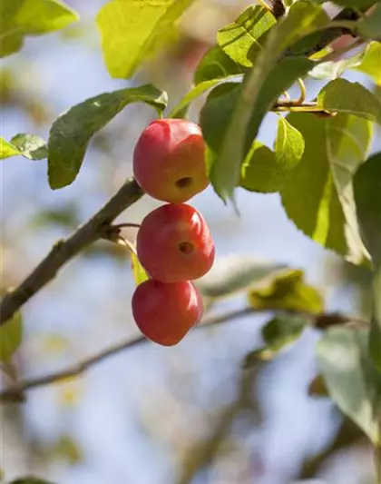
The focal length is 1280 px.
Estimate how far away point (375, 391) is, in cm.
62.8
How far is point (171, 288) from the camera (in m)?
0.46
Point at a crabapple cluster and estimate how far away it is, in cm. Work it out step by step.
Location: (170, 230)
Opposite edges: (169, 344), (172, 119)
Size in the image = sqrt((172 - 169)**2 + (344 - 119)**2) = 225 px
Real size ~ 7.7 cm
Distance = focal length * real size / size in the image = 1280 * 7.7 / 225 = 43.8 cm
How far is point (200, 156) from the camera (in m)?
0.42
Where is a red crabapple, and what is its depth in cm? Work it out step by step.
Location: (170, 160)
Opposite edges: (168, 119), (173, 202)
Size in the image = sqrt((173 - 168)**2 + (202 - 119)**2) = 83 px
Real size ~ 2.7 cm
Distance = focal length * real size / size in the image = 1280 * 2.7 / 83 = 41.6 cm
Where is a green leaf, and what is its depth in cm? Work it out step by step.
Location: (327, 182)
Opposite edges: (327, 118), (327, 247)
Size in the image = 247 - 118 = 129 px
Real size ~ 5.5 cm
Distance = focal length * real size / size in the image = 1280 * 5.5 / 129 = 54.6 cm
